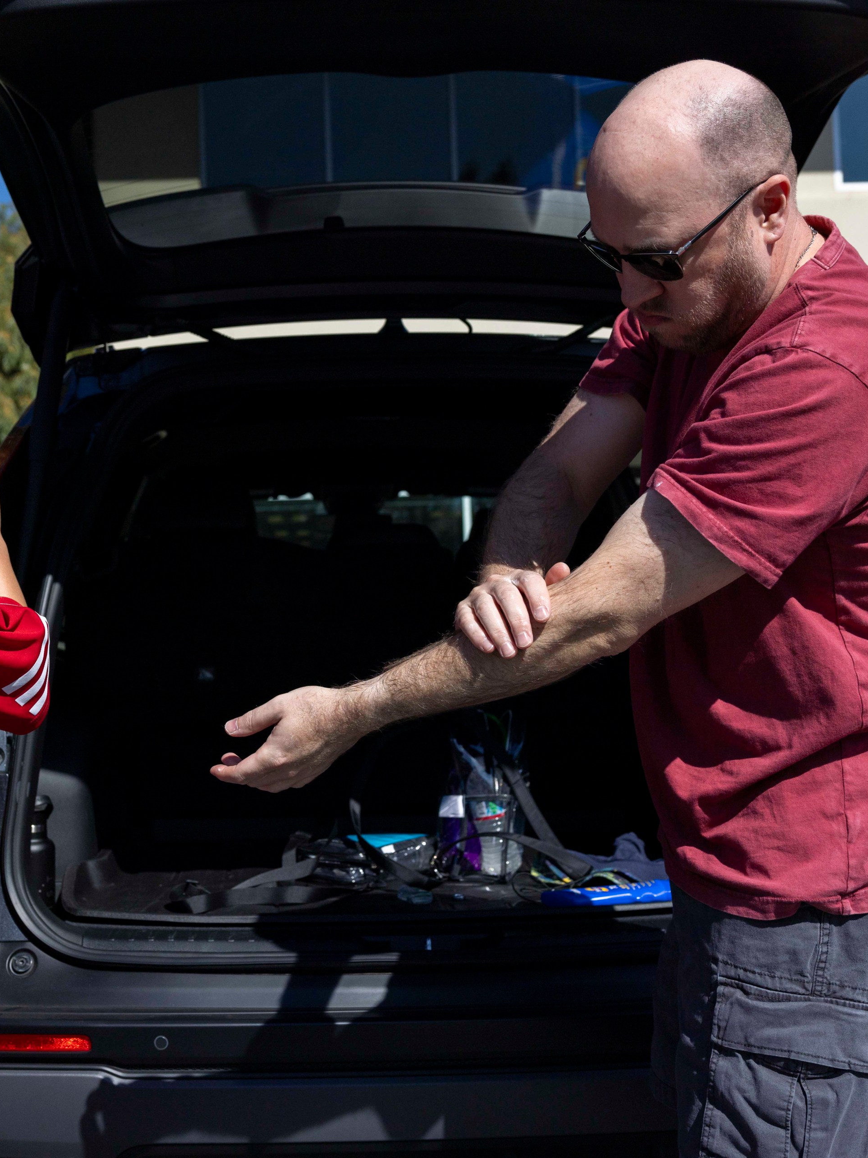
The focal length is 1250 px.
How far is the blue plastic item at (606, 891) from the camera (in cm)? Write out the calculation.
Endpoints: (540, 902), (670, 889)
Real size: about 25.0 cm
Size in the image = sqrt((670 - 540)^2 + (902 - 889)^2) = 131 px
Depth = focal length * real size / size in the image = 1250 * 25.0 / 131 = 238.5 cm
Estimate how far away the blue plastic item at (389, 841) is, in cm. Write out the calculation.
Endpoints: (365, 840), (425, 838)
Real size: about 14.1 cm
Size in the image = sqrt((425 - 365)^2 + (840 - 838)^2) = 60 px
Depth = focal length * real size / size in the image = 1250 * 14.1 / 60 = 293.8 cm
